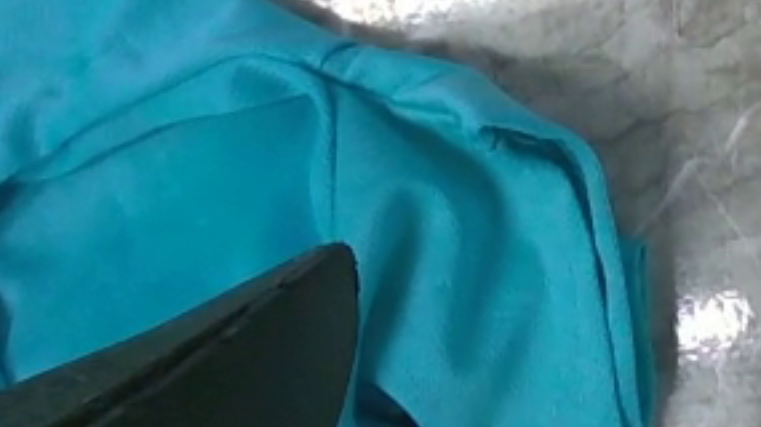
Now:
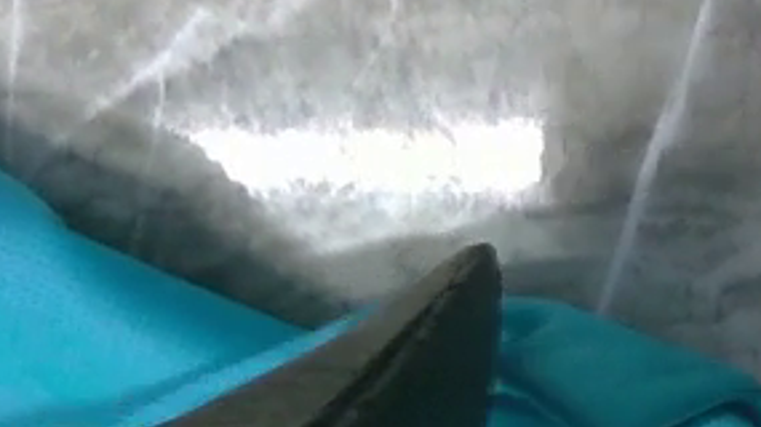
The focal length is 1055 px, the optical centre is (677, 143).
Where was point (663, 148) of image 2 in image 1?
out of view
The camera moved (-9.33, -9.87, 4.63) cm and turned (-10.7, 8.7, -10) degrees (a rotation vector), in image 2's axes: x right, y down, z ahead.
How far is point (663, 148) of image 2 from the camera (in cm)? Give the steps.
Match in image 1: out of view, so can't triangulate
Estimated depth ≈ 16.5 cm
